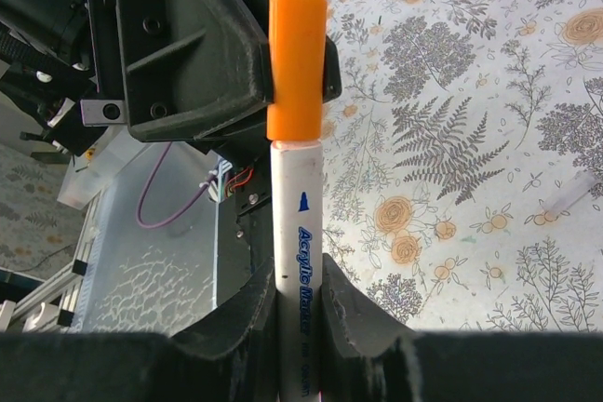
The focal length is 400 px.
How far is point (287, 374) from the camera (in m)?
0.107
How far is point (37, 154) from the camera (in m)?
2.327
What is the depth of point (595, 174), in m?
0.291
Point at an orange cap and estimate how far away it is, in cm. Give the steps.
Position in the image: (297, 8)
Opposite edges: (272, 66), (322, 67)
Size in the image = √((322 − 272)² + (67 − 66)²) = 50 px
Actual size ≈ 1.1 cm
Distance from the camera = focal length × actual size ÷ size in the image = 400 × 1.1 ÷ 50 = 8.8 cm
